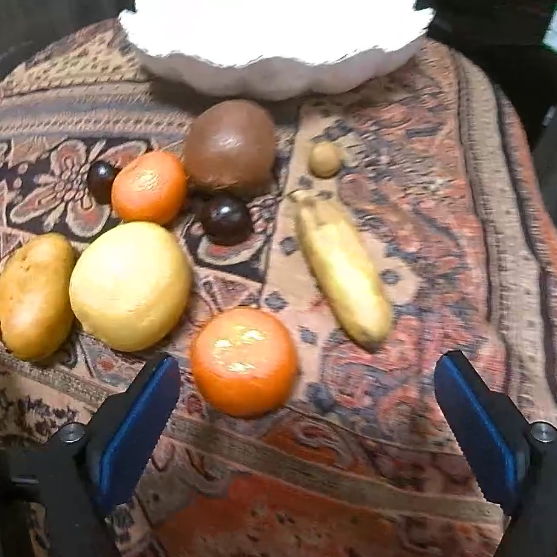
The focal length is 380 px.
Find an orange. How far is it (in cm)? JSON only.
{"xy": [244, 361], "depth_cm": 14.0}
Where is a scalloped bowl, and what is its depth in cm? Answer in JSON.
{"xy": [277, 77], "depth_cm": 23.0}
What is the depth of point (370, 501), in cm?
13.1
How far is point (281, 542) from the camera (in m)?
0.124
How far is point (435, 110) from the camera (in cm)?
29.8
